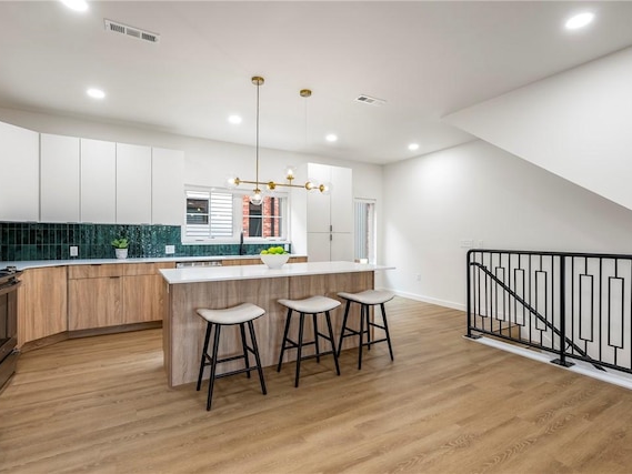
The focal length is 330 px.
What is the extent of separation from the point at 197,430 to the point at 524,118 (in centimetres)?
408

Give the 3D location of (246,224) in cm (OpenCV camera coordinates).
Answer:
(-121, -21, 576)

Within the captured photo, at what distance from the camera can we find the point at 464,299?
5.48 meters

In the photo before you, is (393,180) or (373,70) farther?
(393,180)

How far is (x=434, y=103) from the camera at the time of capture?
3.92 meters

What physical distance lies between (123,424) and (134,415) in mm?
110

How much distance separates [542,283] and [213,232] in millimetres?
4875

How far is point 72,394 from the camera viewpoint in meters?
2.61

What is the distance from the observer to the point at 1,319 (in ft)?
8.92

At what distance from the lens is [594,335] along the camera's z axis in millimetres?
4051

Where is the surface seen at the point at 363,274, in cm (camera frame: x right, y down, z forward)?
(54, 43, 379)

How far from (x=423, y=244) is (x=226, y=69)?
180 inches

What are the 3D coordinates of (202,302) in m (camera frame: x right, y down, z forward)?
(-0.97, 0.56, 2.86)

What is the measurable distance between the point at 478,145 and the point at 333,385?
4.39m

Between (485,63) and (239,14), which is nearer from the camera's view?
(239,14)

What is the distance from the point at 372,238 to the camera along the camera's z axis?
7.24 metres

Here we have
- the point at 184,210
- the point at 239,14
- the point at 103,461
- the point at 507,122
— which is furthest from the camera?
the point at 184,210

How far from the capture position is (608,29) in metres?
2.53

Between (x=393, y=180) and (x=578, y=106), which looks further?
(x=393, y=180)

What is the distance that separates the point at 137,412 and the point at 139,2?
2.81 metres

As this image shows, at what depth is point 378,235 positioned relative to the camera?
7.18m

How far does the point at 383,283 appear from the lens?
7136 mm

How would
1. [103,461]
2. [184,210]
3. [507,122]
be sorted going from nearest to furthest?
1. [103,461]
2. [507,122]
3. [184,210]
